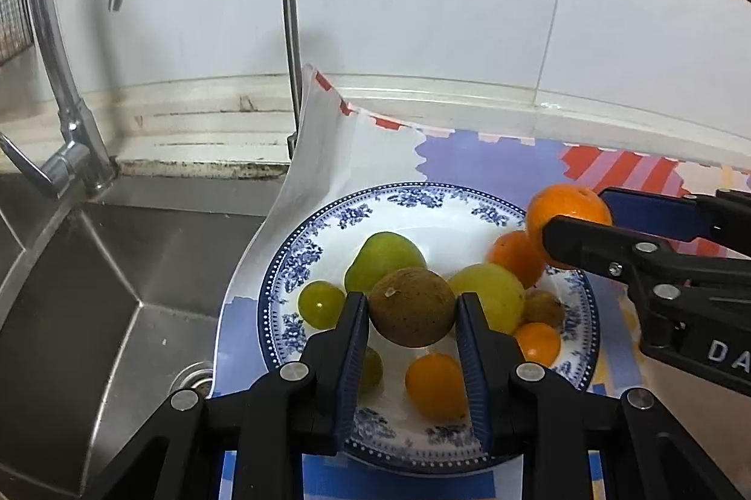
* **the brown fruit seen at 410,306 width estimate:** 2.8 cm.
* **est. distance the brown fruit seen at 410,306 to the blue-and-white plate seen at 454,224:** 17.9 cm.
* **the brown fruit seen at 410,306 z distance from camera:** 11.3 cm.
